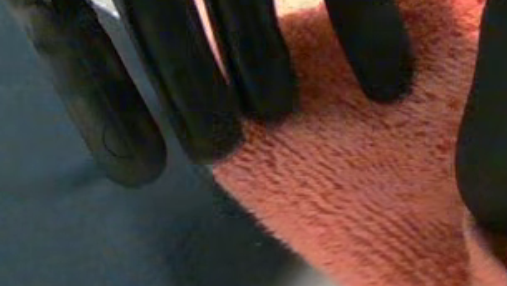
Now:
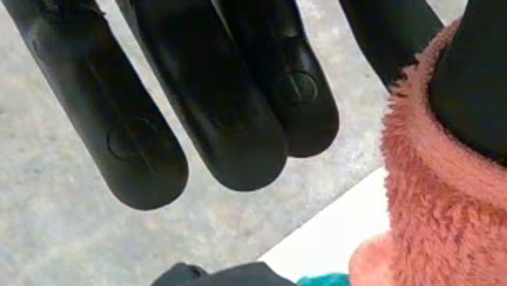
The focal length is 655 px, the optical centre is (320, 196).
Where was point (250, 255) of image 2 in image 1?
hidden
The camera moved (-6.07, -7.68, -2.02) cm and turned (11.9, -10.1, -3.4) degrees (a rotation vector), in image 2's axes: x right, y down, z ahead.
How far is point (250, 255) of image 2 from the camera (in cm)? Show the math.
Same point in image 1: hidden, so can't triangulate
Depth by eye ≈ 68.6 cm
